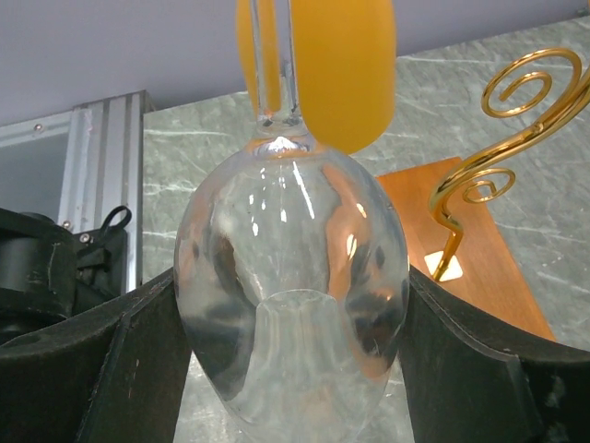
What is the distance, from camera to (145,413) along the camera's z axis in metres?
0.100

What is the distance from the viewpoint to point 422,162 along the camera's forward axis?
42.2 cm

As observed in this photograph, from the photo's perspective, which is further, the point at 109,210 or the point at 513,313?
the point at 109,210

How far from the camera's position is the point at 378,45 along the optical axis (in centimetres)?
18.1

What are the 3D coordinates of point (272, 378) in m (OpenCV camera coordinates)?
(-0.005, 0.038, 0.096)

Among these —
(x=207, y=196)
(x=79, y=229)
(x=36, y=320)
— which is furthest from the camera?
(x=79, y=229)

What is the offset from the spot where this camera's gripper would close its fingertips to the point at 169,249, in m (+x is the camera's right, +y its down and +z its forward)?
(-0.129, 0.011, 0.263)

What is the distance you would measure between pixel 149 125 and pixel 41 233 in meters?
0.259

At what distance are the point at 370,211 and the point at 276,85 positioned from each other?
0.037 m

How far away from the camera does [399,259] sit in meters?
0.103

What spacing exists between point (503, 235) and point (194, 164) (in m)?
0.336

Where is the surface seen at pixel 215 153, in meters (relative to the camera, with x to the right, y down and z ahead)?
(-0.092, -0.078, 0.465)

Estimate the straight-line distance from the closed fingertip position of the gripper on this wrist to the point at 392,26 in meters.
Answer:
0.123

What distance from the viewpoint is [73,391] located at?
0.233ft

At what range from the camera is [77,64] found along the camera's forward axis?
1.585 ft

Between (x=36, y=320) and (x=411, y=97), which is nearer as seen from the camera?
(x=36, y=320)

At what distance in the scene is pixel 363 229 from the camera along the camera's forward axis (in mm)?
94

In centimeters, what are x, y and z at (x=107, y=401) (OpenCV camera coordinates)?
(-3.8, 3.6, 8.2)

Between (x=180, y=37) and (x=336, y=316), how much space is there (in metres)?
0.470

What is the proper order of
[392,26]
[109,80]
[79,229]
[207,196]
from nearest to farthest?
1. [207,196]
2. [392,26]
3. [79,229]
4. [109,80]

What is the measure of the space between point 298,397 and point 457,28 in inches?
21.23

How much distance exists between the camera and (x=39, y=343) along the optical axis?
0.244 feet

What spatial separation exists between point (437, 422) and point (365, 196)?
5.6cm

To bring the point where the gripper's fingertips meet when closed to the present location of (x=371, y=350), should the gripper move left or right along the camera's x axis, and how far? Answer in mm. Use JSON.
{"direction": "right", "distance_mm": 18}

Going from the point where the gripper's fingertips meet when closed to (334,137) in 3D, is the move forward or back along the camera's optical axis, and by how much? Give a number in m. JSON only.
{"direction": "forward", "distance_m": 0.060}

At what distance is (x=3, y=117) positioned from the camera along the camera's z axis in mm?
526

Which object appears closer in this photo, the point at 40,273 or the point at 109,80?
the point at 40,273
